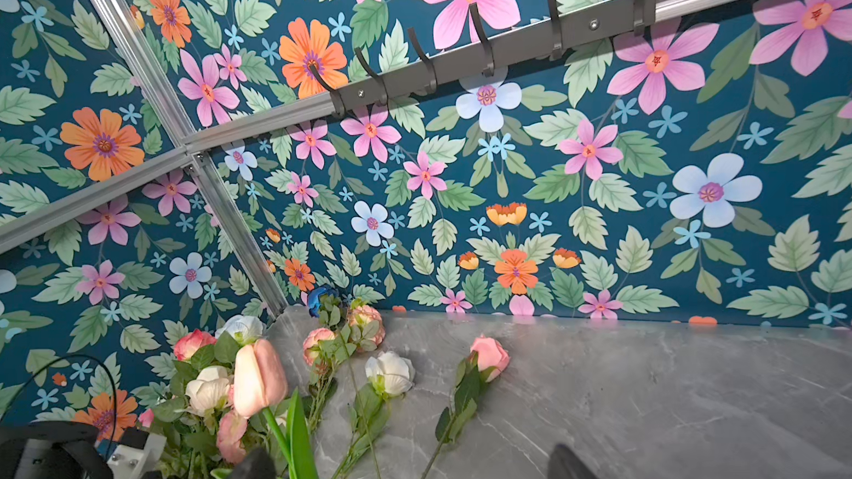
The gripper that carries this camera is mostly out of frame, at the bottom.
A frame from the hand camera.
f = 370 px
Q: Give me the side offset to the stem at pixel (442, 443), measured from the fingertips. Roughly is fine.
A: Estimate: 5 centimetres right.
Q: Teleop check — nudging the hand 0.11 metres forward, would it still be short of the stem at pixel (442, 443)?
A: Yes.
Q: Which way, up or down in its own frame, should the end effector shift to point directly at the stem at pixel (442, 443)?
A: It's down.
